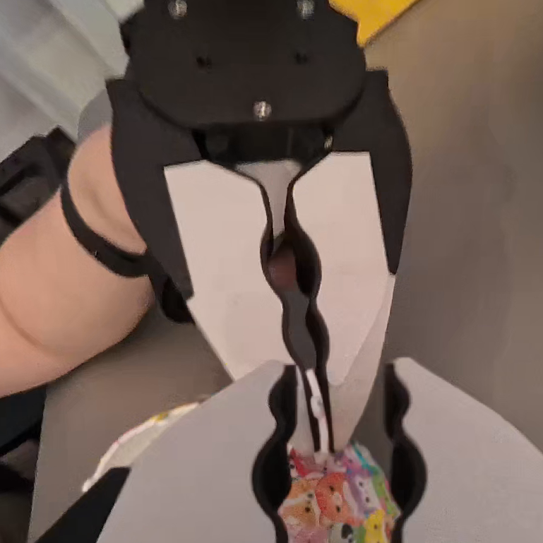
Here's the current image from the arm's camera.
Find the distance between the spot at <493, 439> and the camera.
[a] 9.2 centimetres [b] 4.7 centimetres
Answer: a
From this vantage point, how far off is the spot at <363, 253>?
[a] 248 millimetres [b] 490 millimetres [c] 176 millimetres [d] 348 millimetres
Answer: c
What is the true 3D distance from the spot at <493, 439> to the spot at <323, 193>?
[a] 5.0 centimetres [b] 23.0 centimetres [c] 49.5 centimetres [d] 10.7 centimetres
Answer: d
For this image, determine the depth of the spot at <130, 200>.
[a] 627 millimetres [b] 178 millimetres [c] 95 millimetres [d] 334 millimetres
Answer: b
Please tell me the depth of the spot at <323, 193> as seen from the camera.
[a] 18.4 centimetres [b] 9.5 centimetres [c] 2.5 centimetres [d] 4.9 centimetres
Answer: a
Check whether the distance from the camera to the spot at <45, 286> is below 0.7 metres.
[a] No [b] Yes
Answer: b
